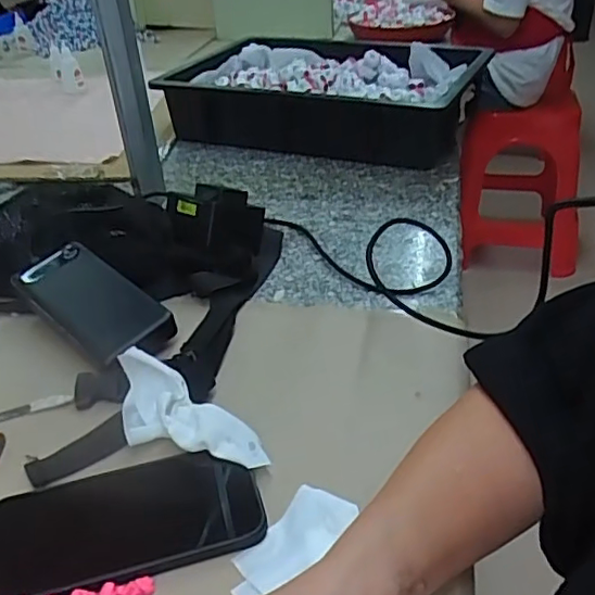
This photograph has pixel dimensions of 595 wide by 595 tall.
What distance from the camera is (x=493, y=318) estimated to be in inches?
73.68

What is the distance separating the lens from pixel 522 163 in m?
2.241

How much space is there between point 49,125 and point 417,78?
0.693m

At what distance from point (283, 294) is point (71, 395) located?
213 millimetres

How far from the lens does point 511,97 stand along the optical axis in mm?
1807

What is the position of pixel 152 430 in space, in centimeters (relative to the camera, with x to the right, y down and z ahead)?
(-10.2, 9.4, 44.2)

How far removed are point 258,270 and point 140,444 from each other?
0.787 ft

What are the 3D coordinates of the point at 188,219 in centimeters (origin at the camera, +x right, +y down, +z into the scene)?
(-10.7, -7.6, 62.1)

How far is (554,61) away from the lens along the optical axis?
183.3 centimetres

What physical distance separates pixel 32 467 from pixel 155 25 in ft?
5.050

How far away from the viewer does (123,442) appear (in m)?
0.446

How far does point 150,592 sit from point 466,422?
7.95 inches

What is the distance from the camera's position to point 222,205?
0.615 m

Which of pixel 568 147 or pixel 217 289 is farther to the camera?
pixel 568 147

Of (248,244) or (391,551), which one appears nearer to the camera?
(391,551)

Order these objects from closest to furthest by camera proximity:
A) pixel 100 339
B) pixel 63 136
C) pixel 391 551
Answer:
1. pixel 391 551
2. pixel 100 339
3. pixel 63 136

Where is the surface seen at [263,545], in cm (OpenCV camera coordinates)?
(-2.0, 14.7, 36.8)

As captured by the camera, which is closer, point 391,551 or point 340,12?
point 391,551

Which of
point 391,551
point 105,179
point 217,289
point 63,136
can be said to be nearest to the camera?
point 391,551

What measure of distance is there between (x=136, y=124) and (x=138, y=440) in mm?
442

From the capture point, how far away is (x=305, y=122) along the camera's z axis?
2.844 ft

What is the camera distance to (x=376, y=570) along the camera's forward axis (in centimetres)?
27.2

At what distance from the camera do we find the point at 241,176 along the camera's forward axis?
88.2cm
